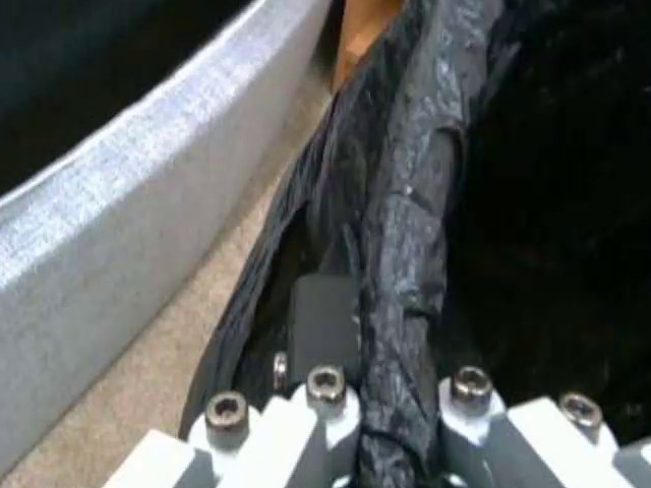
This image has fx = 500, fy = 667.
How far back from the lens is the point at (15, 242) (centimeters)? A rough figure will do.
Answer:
33 centimeters or so.
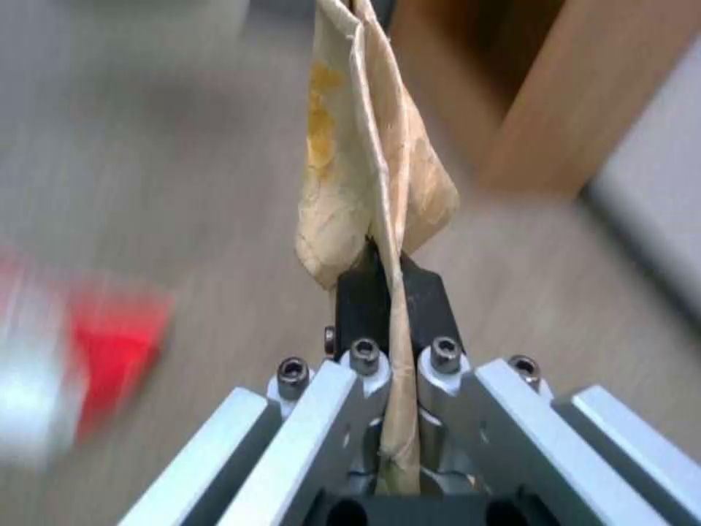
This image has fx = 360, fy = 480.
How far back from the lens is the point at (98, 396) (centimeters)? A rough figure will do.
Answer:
26 centimeters or so.
